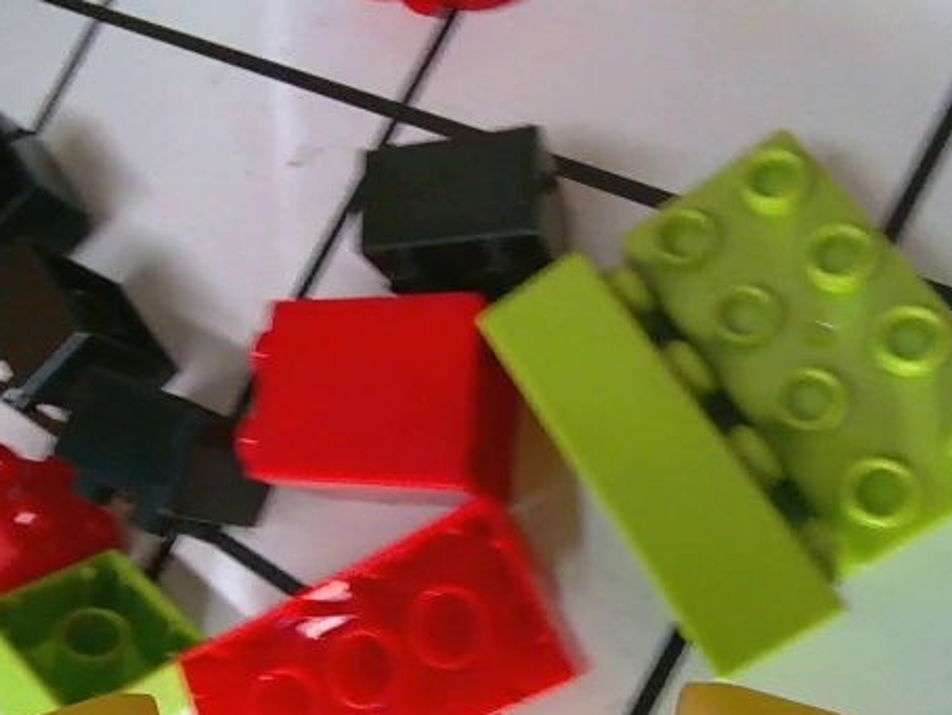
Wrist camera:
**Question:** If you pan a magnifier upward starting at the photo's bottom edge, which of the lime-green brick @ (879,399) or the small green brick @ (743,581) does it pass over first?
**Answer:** the small green brick

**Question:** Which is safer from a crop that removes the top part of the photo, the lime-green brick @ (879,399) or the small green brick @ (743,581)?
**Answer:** the small green brick

